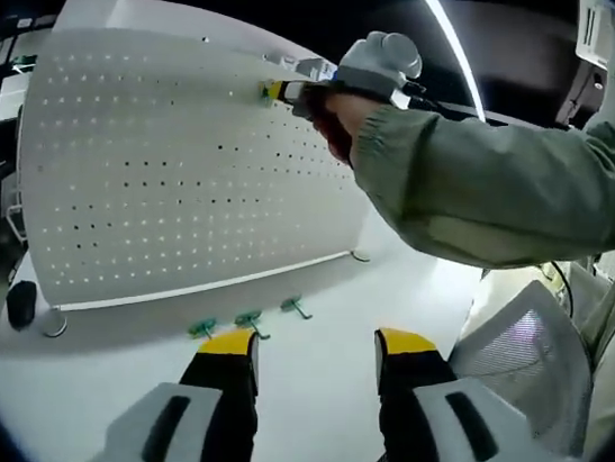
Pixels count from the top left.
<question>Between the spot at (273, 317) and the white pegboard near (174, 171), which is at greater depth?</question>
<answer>spot at (273, 317)</answer>
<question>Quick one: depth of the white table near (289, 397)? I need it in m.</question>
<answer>0.221</answer>
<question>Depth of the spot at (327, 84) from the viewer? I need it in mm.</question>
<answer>202</answer>
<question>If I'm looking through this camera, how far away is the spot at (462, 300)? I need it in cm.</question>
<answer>48.6</answer>
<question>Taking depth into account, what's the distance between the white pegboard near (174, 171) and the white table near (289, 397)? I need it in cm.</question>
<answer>30.6</answer>
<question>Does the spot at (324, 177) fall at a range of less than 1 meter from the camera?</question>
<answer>yes</answer>
